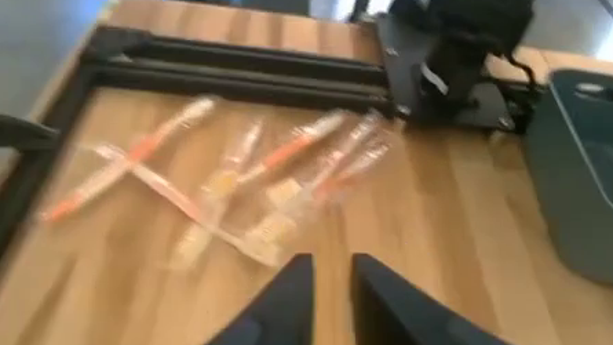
**Question:** Find the depth of the surface at (x=266, y=329).
A: 6.6 cm
B: 11.5 cm
C: 20.1 cm
**Answer:** A

**Question:** Could you work out the distance between the surface at (x=145, y=227) and the surface at (x=266, y=329)?
A: 17.2 cm
B: 30.1 cm
**Answer:** B

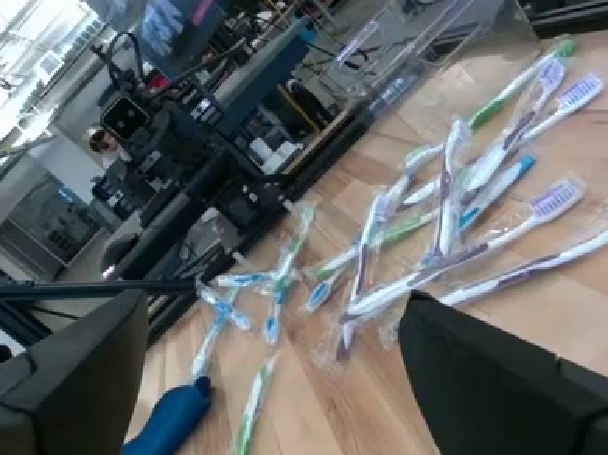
**Question:** Find the depth of the surface at (x=338, y=347).
A: 27.3 cm
B: 42.1 cm
**Answer:** B

**Question:** Could you work out the distance between the surface at (x=6, y=56) and the surface at (x=473, y=50)?
A: 172.0 cm
B: 765.5 cm
C: 465.3 cm
D: 282.9 cm
**Answer:** C

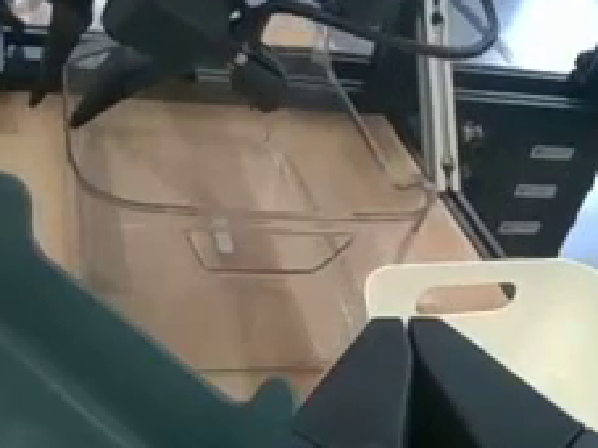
**Question:** Find the depth of the surface at (x=35, y=80).
A: 60.8 cm
B: 113.2 cm
**Answer:** A

**Question:** Could you work out the distance between the surface at (x=3, y=217) and the surface at (x=67, y=430)?
A: 9.9 cm
B: 6.4 cm
**Answer:** A

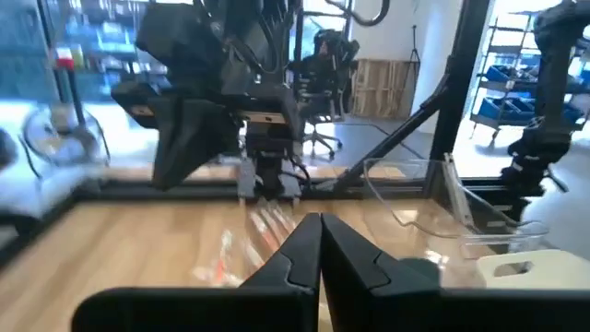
**Question:** Find the depth of the surface at (x=103, y=149).
A: 607.0 cm
B: 302.9 cm
C: 151.1 cm
D: 75.4 cm
**Answer:** B

**Question:** Could you work out the distance between the surface at (x=399, y=48) and the surface at (x=63, y=278)?
A: 208.1 cm
B: 138.3 cm
C: 313.2 cm
D: 471.2 cm
**Answer:** D

